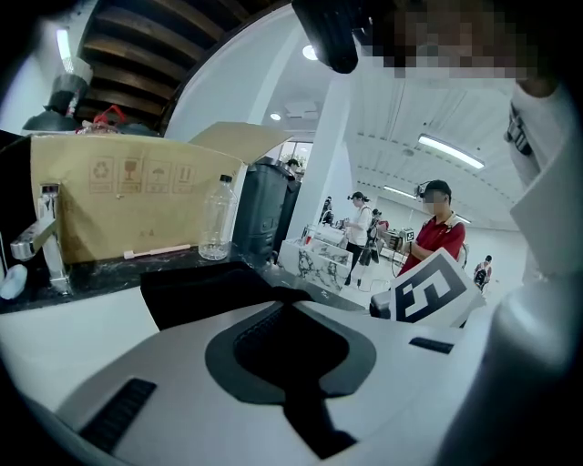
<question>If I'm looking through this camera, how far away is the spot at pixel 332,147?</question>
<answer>120.8 centimetres.</answer>
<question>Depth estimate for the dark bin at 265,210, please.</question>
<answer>103.9 centimetres.</answer>
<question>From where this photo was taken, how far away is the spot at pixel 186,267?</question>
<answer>27.4 centimetres.</answer>
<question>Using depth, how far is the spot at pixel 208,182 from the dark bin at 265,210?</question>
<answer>72.3 centimetres.</answer>
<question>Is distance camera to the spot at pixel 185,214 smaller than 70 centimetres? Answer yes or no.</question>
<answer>Yes.</answer>
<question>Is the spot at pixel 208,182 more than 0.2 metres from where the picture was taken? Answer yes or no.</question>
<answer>Yes.</answer>
